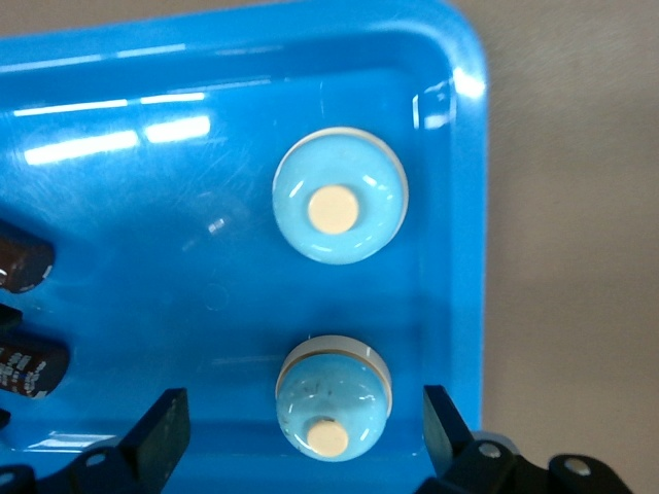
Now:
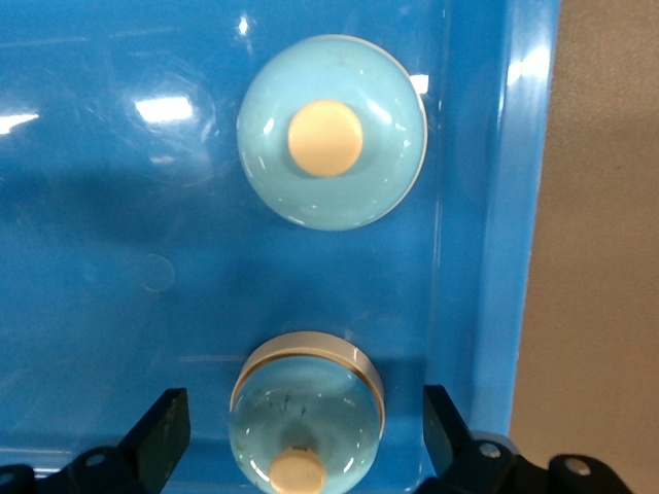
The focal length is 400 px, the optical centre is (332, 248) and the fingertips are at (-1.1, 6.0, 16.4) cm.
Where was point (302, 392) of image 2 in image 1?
[328, 380]
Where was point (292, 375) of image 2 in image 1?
[320, 368]
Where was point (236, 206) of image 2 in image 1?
[272, 245]
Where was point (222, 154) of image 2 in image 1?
[260, 210]
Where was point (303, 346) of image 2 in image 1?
[327, 346]
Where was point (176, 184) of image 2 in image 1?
[227, 232]
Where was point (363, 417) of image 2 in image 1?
[374, 397]
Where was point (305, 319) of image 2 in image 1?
[327, 326]
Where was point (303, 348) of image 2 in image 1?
[327, 348]
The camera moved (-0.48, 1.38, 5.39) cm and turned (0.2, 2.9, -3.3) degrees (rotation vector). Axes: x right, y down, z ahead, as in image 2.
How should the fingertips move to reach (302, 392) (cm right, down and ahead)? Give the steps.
Match in image 1: (328, 380)
Lens distortion: small
Without the rotation = (328, 380) rotated by (-0.2, -2.9, 3.3) degrees = (300, 381)
Shift in y = 381 − 392 = -11 px
Pixels from centre = 381 − 248 = 133 px
Depth = (focal length × move down − pixels from centre × move ahead) ÷ shift = (400 × 1.38 − 133 × 5.39) ÷ (-11) = (552 − 716.87) ÷ (-11) = -164.87 ÷ (-11) = 15.0 cm
Right of the camera = (x − centre x) × depth ÷ focal length = (302 − 332) × 15.0 ÷ 400 = -1.1 cm
Down from the camera = (y − centre y) × depth ÷ focal length = (392 − 248) × 15.0 ÷ 400 = 5.4 cm
From the fingertips = (right, down, depth) − fingertips = (-1.1, 5.4, 15.0) − (-1.1, 6.0, 16.4) = (0.0, -0.6, -1.4) cm
If I closed now, would that point be between the fingertips? yes
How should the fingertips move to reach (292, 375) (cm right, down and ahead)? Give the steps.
Match in image 1: (320, 368)
Lens distortion: small
Without the rotation = (320, 368) rotated by (-0.2, -2.9, 3.3) degrees = (293, 368)
Shift in y = 368 − 375 = -7 px, too small to triangulate
Depth ≈ 14.5 cm
Right of the camera = (x − centre x) × depth ÷ focal length = (292 − 332) × 14.5 ÷ 400 = -1.4 cm
Down from the camera = (y − centre y) × depth ÷ focal length = (375 − 248) × 14.5 ÷ 400 = 4.6 cm
From the fingertips = (right, down, depth) − fingertips = (-1.4, 4.6, 14.5) − (-1.1, 6.0, 16.4) = (-0.3, -1.4, -1.9) cm
If I closed now, would that point be between the fingertips? maybe
